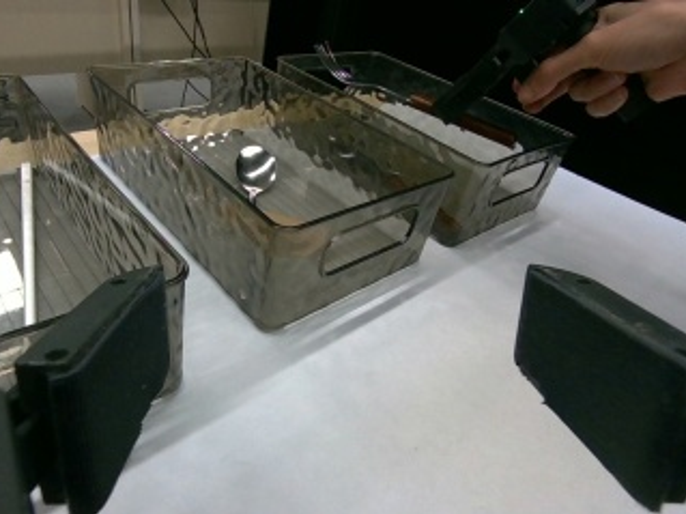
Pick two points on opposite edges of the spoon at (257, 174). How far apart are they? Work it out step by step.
Actual span ≈ 3.5 cm
Edges: (239, 156), (268, 185)
Span in pixels = √((268 - 239)² + (185 - 156)²) = 41 px
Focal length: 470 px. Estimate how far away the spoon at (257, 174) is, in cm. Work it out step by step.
Distance from the camera = focal length × actual span / span in pixels = 470 × 3.5 / 41 = 40.1 cm
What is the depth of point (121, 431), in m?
0.073
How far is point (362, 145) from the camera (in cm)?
37.2
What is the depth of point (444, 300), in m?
0.328
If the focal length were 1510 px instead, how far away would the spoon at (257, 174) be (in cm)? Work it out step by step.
Distance from the camera = focal length × actual span / span in pixels = 1510 × 3.5 / 41 = 128.9 cm
